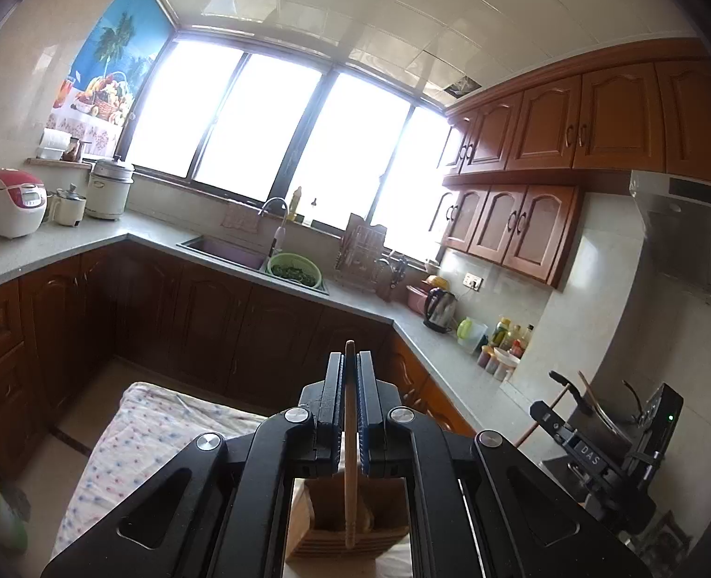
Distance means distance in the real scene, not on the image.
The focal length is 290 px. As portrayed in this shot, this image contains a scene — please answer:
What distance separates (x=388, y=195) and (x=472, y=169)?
0.762 meters

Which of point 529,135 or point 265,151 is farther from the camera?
point 265,151

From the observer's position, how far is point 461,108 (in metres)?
1.628

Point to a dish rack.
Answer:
[361,256]

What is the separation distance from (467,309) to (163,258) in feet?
5.773

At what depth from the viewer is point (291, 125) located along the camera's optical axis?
1.777 metres

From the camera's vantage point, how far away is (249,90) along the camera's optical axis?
5.334 ft

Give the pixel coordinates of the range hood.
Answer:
(687, 233)

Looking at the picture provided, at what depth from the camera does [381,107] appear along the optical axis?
1862 millimetres

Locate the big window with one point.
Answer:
[277,135]

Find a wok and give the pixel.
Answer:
(603, 414)

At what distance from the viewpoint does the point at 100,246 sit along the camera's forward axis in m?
0.841

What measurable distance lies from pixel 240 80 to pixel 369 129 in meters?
1.051

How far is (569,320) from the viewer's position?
83.4 centimetres

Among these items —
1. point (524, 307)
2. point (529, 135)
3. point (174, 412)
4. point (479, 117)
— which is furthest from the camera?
point (479, 117)

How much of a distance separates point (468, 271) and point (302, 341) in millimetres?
1206

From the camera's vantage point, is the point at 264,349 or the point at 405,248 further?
the point at 405,248

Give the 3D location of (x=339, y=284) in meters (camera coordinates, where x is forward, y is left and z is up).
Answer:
(1.731, 0.094, 0.025)

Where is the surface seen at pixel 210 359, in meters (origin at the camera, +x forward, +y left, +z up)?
(1.344, 0.756, -0.371)

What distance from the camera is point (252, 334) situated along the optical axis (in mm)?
1348

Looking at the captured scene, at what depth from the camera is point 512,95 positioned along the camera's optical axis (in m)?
1.141
